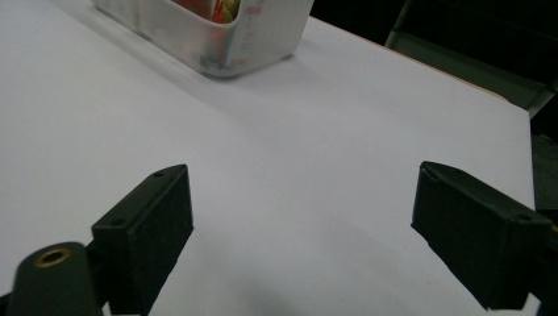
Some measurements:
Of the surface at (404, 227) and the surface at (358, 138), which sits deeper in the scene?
the surface at (358, 138)
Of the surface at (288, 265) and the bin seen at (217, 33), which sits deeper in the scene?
the bin seen at (217, 33)
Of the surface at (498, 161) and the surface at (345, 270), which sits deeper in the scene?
the surface at (498, 161)
